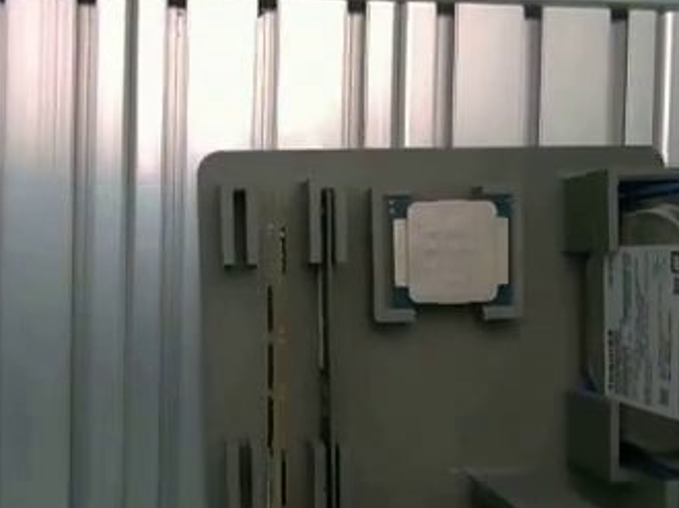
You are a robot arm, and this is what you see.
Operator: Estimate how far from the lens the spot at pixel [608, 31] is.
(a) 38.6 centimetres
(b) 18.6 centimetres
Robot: (a) 38.6 centimetres
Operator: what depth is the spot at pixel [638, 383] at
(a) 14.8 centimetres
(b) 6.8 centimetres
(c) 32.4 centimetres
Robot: (c) 32.4 centimetres
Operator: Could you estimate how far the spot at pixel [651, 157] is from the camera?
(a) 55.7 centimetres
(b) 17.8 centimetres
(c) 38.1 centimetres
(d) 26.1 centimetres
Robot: (c) 38.1 centimetres
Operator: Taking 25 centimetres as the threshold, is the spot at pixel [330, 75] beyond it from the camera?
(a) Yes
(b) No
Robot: (a) Yes
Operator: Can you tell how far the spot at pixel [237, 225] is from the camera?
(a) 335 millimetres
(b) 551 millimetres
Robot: (a) 335 millimetres
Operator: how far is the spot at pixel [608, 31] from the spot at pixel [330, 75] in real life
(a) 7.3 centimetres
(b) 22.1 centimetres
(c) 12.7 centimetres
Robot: (c) 12.7 centimetres
